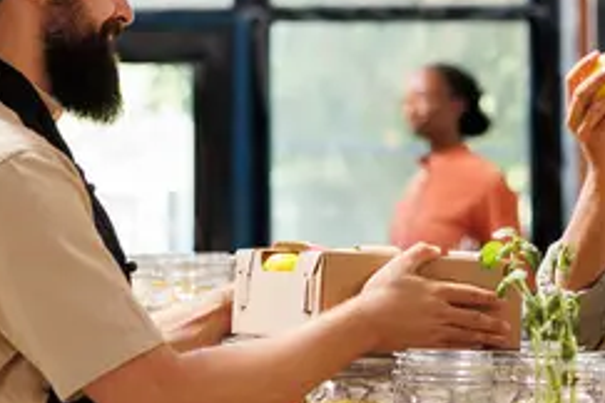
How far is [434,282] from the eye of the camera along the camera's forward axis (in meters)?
2.47

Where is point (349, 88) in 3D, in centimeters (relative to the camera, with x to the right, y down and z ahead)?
(16, -37, 673)

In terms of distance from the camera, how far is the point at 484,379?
2.36 m

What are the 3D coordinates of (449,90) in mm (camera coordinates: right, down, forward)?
(468, -353, 6524)

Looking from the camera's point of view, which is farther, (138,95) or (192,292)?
(138,95)

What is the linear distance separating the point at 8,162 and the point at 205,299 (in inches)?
27.0

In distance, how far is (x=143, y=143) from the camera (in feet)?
22.2

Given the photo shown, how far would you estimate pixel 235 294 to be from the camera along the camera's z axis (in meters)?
2.81

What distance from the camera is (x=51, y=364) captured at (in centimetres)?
224

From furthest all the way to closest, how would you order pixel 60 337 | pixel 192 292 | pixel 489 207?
pixel 489 207, pixel 192 292, pixel 60 337

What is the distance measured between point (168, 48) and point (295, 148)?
1.74ft

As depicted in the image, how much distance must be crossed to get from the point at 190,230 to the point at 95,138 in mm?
438

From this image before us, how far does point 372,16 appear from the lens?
6.71 m

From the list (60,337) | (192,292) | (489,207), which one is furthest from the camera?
(489,207)

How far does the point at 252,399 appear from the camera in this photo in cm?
232

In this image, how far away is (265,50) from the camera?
672 centimetres

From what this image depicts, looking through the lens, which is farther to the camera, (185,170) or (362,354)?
(185,170)

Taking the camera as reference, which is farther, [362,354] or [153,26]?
[153,26]

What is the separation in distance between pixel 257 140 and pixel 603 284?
3.70m

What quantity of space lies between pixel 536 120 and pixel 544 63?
19 cm

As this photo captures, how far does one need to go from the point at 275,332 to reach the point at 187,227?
13.5 feet

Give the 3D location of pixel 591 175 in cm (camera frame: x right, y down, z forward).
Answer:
(41, -4, 292)

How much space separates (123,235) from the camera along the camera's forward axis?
22.2 feet
